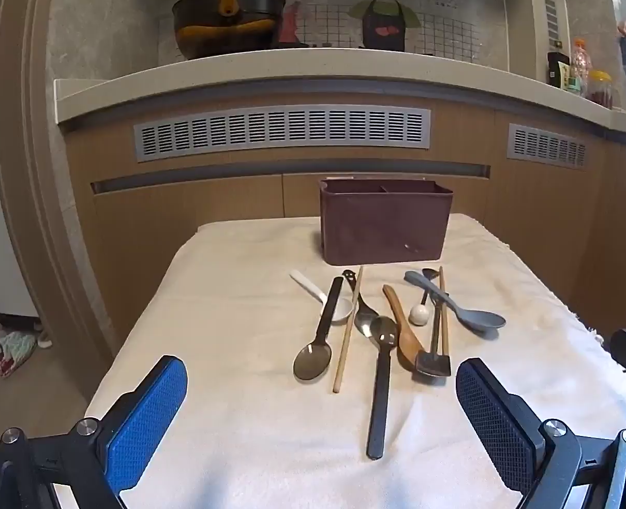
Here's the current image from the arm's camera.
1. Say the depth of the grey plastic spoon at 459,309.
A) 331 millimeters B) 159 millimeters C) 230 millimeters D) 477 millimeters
A)
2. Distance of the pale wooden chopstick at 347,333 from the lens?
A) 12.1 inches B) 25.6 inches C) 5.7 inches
A)
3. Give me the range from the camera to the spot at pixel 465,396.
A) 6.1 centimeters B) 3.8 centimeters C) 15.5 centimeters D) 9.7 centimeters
D)
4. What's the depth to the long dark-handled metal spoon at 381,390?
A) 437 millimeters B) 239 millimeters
B)
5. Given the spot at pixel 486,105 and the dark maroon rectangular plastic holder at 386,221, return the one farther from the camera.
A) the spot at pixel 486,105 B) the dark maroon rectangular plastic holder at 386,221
A)
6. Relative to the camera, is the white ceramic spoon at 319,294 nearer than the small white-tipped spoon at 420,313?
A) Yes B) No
B)
